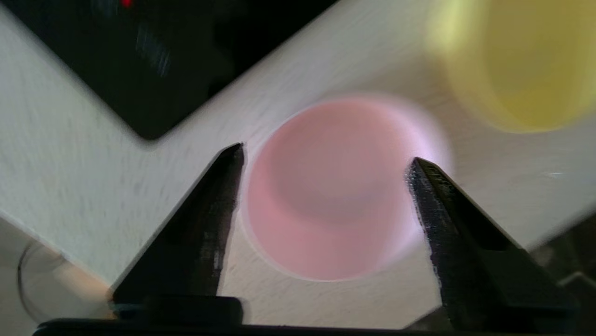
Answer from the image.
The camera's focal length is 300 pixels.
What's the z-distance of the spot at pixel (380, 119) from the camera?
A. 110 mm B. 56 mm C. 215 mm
C
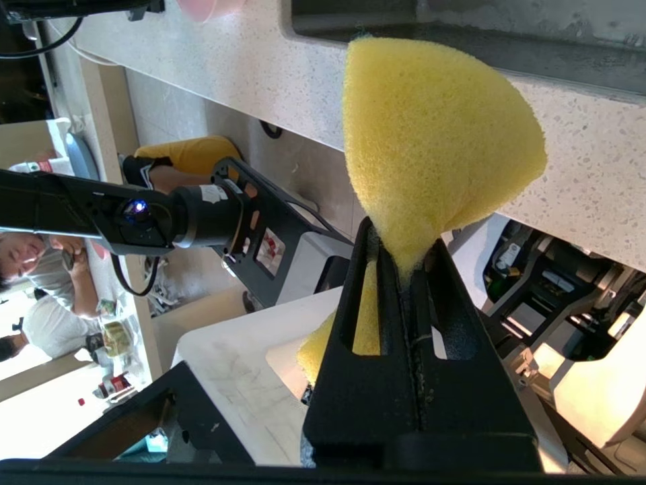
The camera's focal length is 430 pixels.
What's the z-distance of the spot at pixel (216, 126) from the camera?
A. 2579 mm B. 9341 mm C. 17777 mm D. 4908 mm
A
